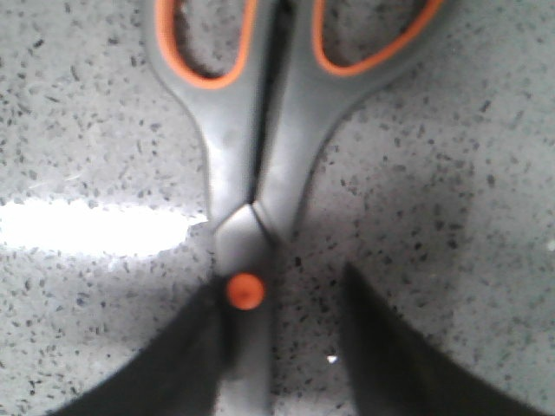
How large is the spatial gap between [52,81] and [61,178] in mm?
26

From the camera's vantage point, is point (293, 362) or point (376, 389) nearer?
point (376, 389)

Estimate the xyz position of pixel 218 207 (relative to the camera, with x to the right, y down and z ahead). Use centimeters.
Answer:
(-1.6, 0.3, 11.7)

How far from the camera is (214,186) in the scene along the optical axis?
0.115 m

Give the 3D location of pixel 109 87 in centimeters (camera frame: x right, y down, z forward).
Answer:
(-4.5, -3.0, 11.6)

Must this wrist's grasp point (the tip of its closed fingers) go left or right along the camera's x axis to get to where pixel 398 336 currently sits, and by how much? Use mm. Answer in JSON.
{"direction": "right", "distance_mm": 21}

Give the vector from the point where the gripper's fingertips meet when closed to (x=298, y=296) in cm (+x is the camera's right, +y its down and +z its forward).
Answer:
(0.4, -0.3, 0.8)

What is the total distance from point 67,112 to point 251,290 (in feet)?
0.228

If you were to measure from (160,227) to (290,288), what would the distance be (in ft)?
0.134

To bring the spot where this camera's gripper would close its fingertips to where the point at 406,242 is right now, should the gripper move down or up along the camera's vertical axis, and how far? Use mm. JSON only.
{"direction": "up", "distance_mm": 19}

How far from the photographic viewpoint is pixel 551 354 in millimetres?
129

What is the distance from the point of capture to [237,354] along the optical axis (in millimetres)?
123

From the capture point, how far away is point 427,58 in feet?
0.382

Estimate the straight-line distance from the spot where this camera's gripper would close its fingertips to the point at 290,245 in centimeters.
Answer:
1.9

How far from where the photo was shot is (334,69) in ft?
0.353

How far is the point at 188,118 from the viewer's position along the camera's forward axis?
11.7 centimetres

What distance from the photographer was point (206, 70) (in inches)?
4.55

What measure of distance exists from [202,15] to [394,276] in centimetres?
9.0

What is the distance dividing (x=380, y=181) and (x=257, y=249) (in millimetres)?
40

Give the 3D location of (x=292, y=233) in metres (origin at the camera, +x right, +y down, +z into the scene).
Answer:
(0.005, 0.010, 0.121)

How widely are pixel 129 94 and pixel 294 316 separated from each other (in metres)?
0.078

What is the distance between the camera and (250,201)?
0.376ft

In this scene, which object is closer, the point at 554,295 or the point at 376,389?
the point at 376,389

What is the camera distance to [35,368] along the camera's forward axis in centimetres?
12.6
